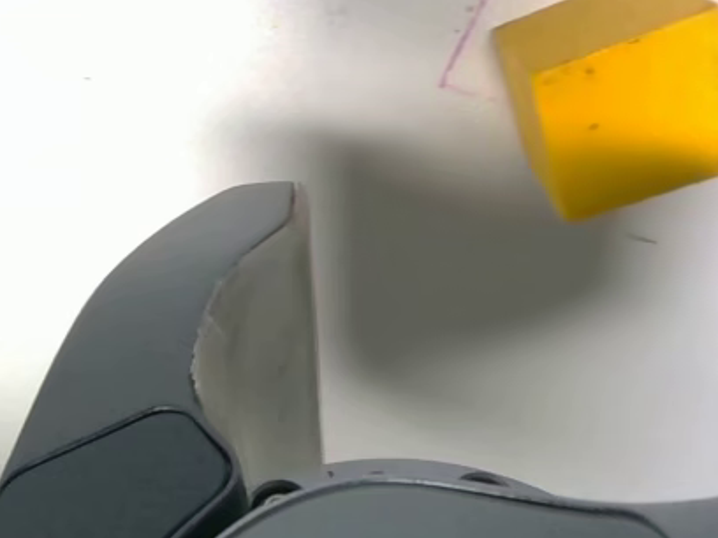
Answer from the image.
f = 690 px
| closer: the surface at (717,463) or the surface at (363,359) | surface at (363,359) |
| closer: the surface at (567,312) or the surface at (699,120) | surface at (699,120) |
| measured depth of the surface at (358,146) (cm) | 20.0 |
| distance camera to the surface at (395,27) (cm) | 18.2 |
